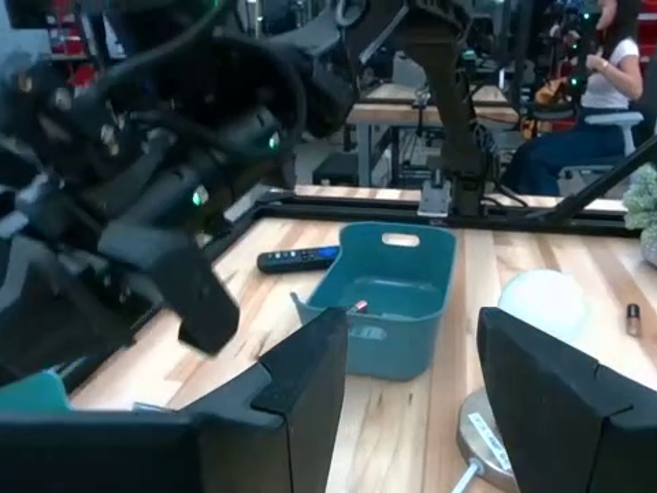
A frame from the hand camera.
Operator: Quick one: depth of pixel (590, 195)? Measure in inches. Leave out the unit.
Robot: 25.6
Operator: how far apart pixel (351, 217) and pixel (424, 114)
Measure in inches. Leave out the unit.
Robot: 52.2
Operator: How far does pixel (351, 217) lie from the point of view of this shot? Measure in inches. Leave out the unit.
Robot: 30.3
